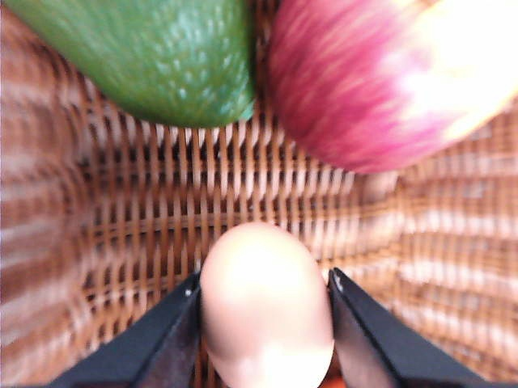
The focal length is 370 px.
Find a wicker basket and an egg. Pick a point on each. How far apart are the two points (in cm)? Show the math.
Wicker basket: pixel (117, 201), depth ≈ 14.0 cm
Egg: pixel (267, 322), depth ≈ 10.3 cm
Offset in the image plane ≈ 6.6 cm
Depth offset = 14.0 - 10.3 = 3.7 cm
Total distance = sqrt(offset in the image plane^2 + depth offset^2) = sqrt(6.6^2 + 3.7^2) = 7.6 cm
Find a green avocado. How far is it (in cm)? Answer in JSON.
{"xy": [171, 60], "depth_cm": 9.5}
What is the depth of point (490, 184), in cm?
13.2
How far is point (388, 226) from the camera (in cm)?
16.2
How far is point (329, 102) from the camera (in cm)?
9.4
